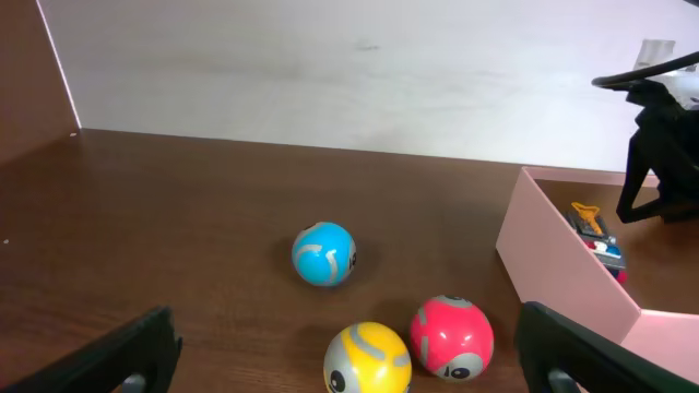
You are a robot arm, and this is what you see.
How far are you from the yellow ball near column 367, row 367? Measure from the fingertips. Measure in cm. 14.3
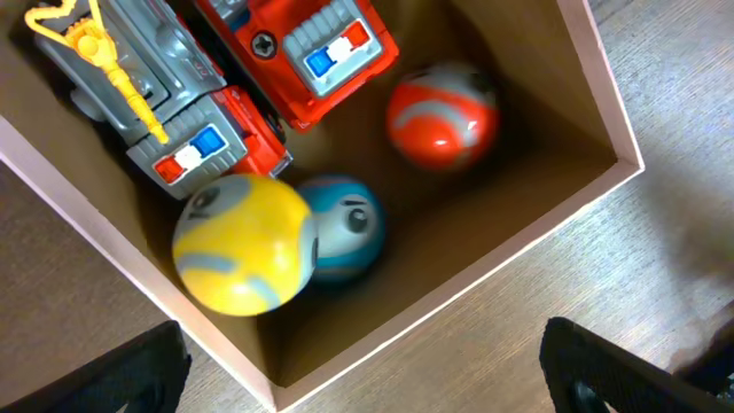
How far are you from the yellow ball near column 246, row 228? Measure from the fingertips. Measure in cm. 6.8
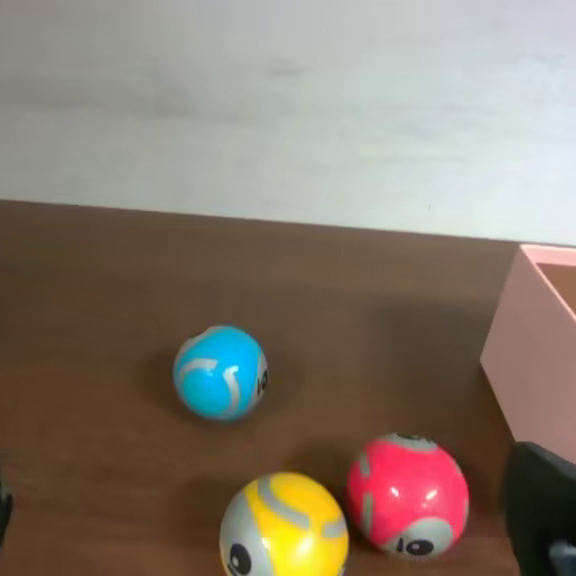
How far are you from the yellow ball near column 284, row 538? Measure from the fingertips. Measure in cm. 14.3
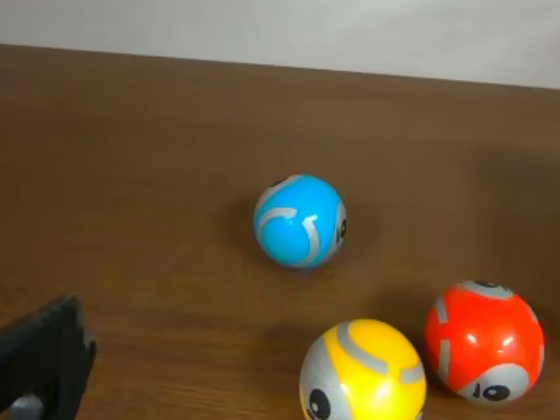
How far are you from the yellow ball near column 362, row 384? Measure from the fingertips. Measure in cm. 14.3
